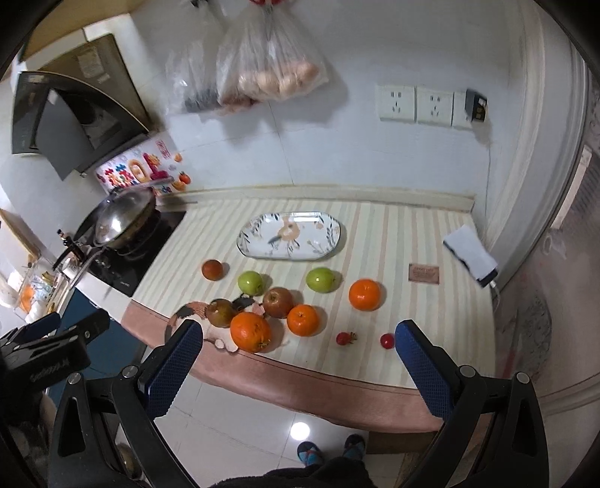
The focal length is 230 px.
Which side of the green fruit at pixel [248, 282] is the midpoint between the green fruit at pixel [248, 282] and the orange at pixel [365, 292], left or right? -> Right
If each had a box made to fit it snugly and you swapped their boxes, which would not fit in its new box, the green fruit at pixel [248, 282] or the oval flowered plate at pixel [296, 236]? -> The oval flowered plate
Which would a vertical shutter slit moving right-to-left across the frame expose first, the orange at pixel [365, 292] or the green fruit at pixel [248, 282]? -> The orange
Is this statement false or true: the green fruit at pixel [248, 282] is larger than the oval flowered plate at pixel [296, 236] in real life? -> False
